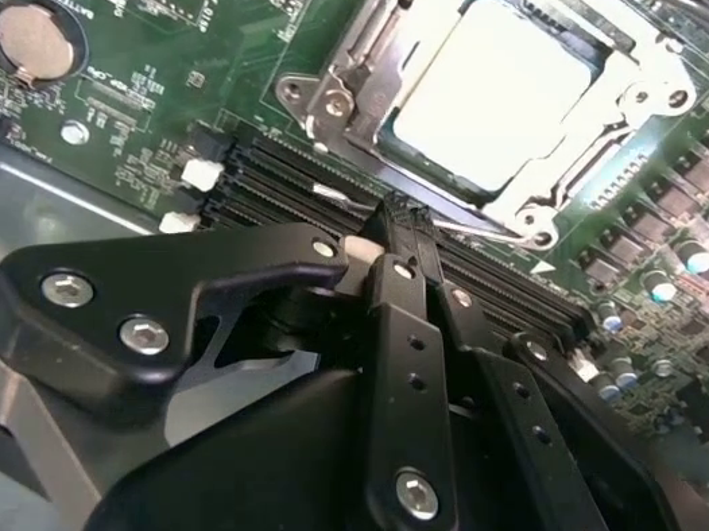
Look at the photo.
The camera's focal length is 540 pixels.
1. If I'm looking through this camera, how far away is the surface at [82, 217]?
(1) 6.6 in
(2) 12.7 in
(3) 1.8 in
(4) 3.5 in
1
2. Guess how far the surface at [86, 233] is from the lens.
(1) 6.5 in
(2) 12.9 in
1
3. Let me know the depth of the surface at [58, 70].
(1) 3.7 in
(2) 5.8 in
2
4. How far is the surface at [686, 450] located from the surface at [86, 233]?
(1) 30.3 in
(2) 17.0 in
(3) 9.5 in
3
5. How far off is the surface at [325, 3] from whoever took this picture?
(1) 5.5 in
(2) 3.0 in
1
